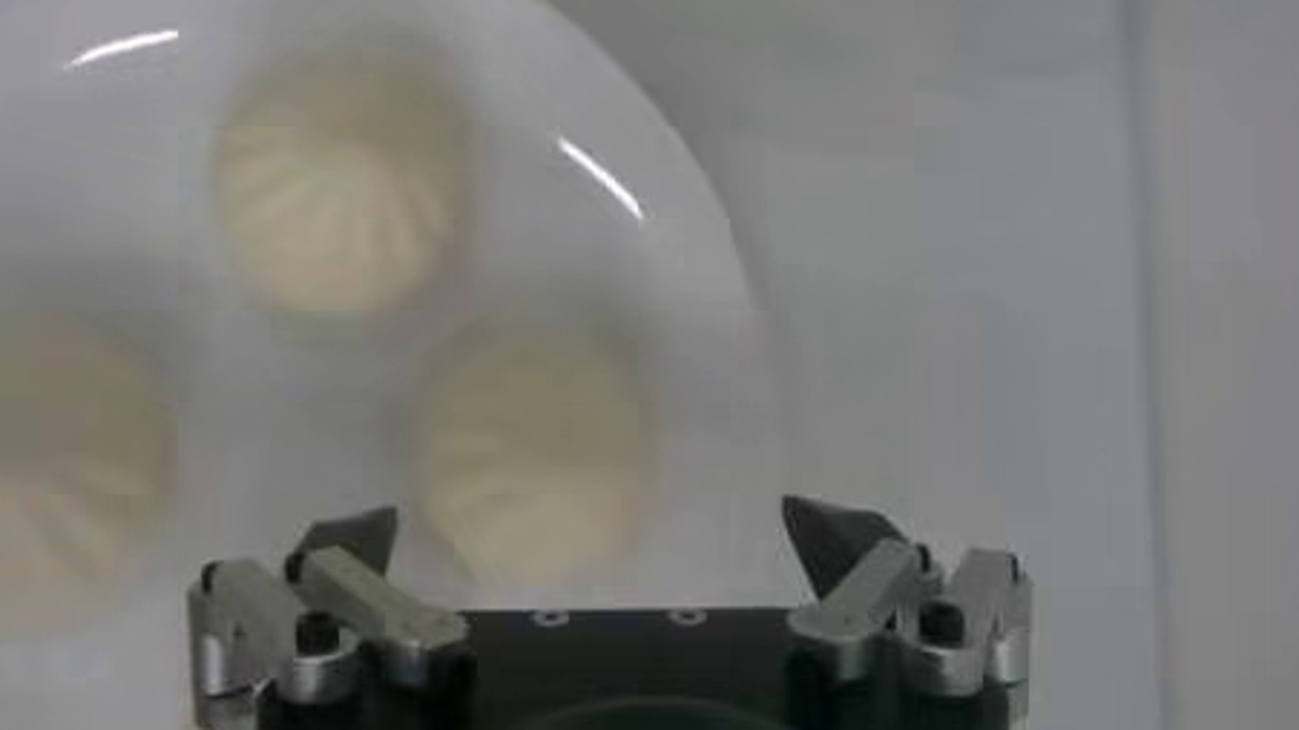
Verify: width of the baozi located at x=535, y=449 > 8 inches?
Nope.
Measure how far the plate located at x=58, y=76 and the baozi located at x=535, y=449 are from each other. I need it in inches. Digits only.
7.5
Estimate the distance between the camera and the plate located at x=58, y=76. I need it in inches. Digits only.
11.1
